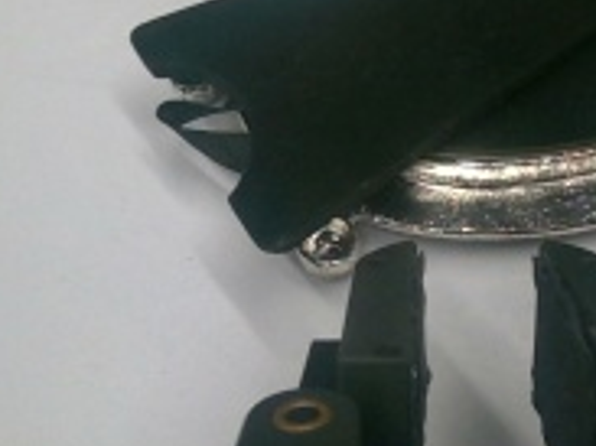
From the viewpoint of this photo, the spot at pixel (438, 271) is 13.6 cm away.
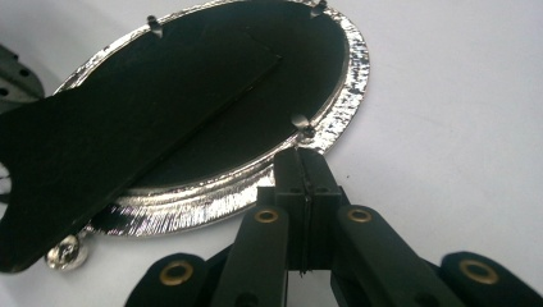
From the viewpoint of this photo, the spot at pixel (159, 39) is 16.0 cm away.
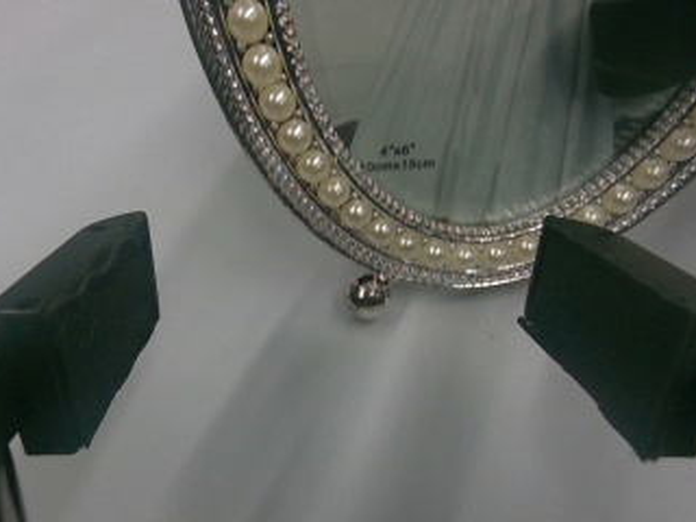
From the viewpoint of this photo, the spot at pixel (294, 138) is 8.9 cm away.
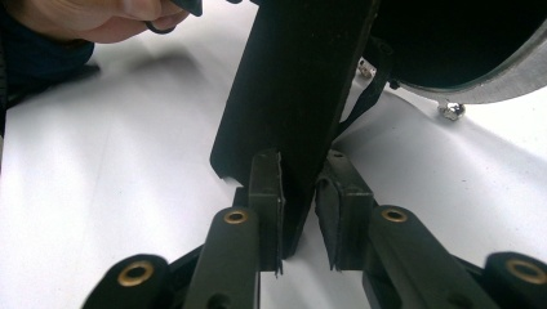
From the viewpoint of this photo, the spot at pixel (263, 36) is 11.1 cm away.
